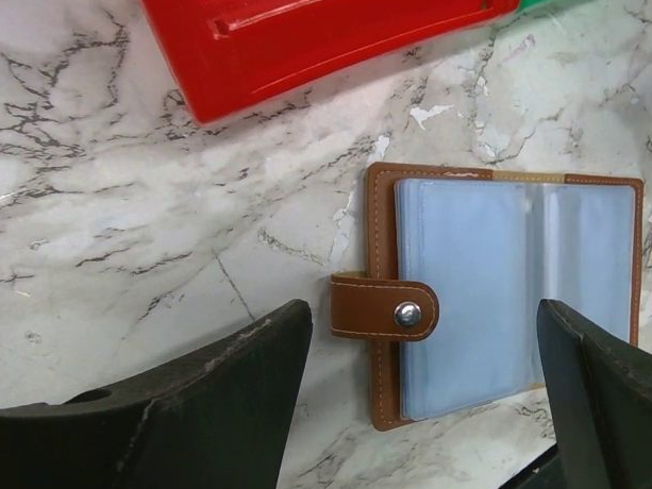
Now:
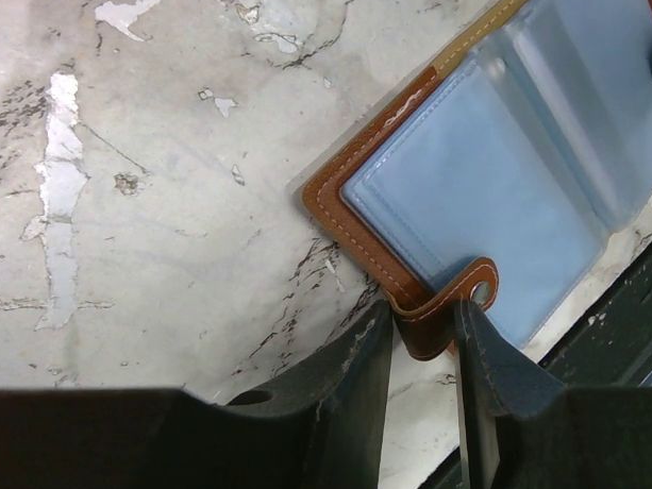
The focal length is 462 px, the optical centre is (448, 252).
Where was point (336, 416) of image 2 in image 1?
on the gripper
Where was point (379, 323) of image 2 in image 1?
on the gripper
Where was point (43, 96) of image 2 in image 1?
[372, 144]
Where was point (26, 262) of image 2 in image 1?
[326, 233]
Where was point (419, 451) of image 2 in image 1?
[490, 467]
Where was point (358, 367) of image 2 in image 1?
on the gripper
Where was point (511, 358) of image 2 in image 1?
on the gripper
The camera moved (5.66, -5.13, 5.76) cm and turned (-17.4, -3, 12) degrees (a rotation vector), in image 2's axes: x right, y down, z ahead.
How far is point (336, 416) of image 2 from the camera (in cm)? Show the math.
Match in image 1: it moves with the camera, so can't triangulate
Depth: about 6.9 cm
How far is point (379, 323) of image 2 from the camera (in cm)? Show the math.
Match in image 1: it moves with the camera, so can't triangulate
Depth: about 12.0 cm
